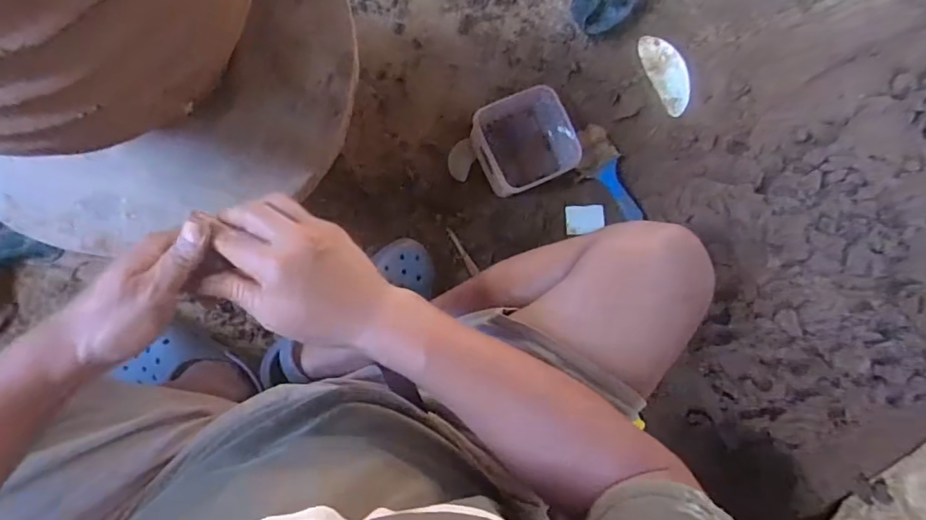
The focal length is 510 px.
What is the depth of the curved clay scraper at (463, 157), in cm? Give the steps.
Opposite edges: (470, 140), (452, 177)
True span ≈ 6.6 cm
Span in pixels = √((470 − 452)² + (177 − 140)²) = 41 px
Distance = focal length × true span ÷ span in pixels = 510 × 6.6 ÷ 41 = 82.1 cm
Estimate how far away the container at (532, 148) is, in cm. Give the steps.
Opposite edges: (477, 159), (570, 119)
True span ≈ 15.5 cm
Span in pixels = √((570 − 477)² + (159 − 119)²) = 101 px
Distance = focal length × true span ÷ span in pixels = 510 × 15.5 ÷ 101 = 78.3 cm
